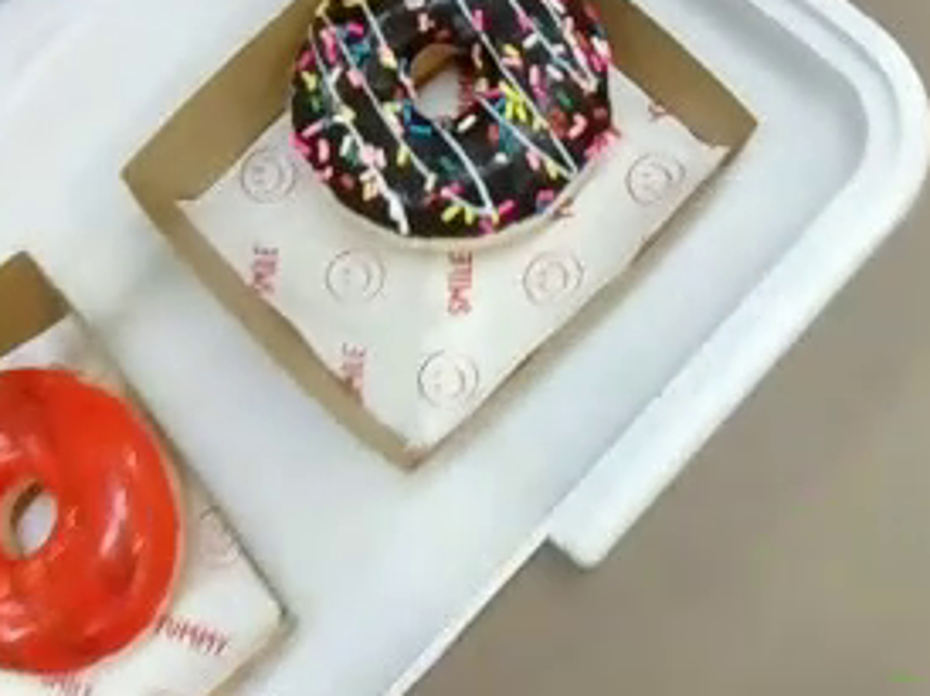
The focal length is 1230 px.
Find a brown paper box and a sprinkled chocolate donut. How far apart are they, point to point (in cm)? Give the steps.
Brown paper box: pixel (235, 106), depth ≈ 35.9 cm
Sprinkled chocolate donut: pixel (490, 171), depth ≈ 33.6 cm
Offset across the image ≈ 8.5 cm
Depth offset = 35.9 − 33.6 = 2.3 cm
Straight-line distance = √(offset across the image² + depth offset²) = √(8.5² + 2.3²) = 8.8 cm
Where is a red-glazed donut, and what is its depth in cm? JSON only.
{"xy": [22, 436], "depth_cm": 32.2}
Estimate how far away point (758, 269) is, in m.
0.357
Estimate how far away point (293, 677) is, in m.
0.343
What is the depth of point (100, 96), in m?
0.380
